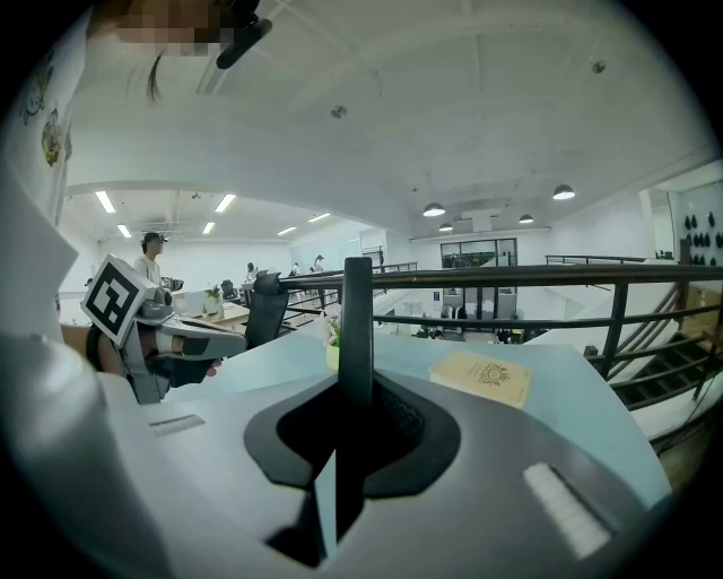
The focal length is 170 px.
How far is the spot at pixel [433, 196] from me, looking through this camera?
Roughly 13.7 ft.
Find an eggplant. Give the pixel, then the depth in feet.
Not in view.
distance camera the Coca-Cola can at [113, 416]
Not in the image.
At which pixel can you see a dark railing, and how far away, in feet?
[508, 274], 1.7 ft
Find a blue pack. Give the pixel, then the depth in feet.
No blue pack visible.
